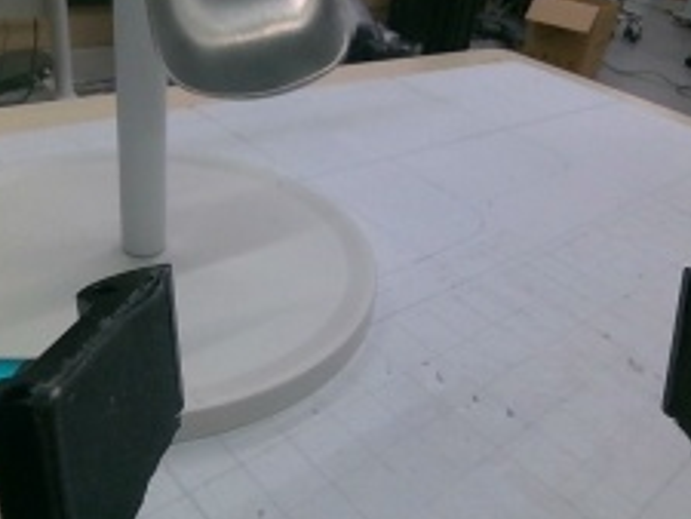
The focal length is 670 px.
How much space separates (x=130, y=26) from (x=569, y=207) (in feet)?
0.940

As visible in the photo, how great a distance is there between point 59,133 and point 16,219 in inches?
5.11

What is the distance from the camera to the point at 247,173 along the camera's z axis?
1.235 feet

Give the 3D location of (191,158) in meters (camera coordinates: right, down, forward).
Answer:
(-0.087, -0.058, 0.385)

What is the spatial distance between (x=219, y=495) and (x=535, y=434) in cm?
11.8

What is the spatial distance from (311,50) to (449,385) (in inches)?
5.42

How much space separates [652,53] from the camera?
3.698 metres

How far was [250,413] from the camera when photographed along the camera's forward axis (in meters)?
0.234

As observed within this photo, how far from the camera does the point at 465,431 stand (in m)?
0.245

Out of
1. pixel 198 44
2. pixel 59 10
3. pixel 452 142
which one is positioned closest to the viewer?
pixel 198 44

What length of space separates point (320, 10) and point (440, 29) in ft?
4.626

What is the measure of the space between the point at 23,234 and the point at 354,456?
0.591 ft

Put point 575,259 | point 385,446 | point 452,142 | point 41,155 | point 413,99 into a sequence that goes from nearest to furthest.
point 385,446 < point 575,259 < point 41,155 < point 452,142 < point 413,99

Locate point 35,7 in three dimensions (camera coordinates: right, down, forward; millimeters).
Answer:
(-867, -705, 1892)

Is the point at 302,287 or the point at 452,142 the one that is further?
the point at 452,142

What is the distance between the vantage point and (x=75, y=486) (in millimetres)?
69

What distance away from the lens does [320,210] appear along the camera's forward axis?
35.1cm

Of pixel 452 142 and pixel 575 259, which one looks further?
pixel 452 142

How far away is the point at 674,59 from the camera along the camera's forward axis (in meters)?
3.626

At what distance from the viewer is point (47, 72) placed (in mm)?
2185

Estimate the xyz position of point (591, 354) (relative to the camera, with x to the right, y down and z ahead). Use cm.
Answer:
(11.0, 4.3, 29.4)

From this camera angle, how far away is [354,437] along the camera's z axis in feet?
0.772

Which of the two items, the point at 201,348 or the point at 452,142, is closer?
the point at 201,348
